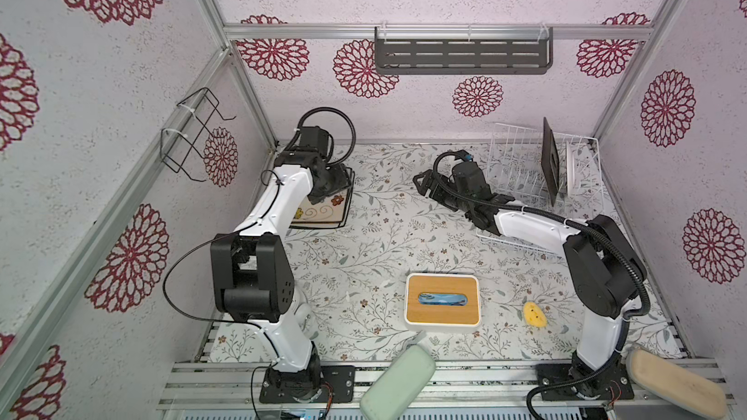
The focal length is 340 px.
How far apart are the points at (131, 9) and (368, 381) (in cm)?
90.8
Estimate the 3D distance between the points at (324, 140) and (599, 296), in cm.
59.7
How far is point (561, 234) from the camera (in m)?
0.544
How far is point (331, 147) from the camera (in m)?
0.786
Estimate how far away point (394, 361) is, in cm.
77.2
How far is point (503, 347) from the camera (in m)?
0.812
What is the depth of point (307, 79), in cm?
107.5
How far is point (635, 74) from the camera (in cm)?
103.5
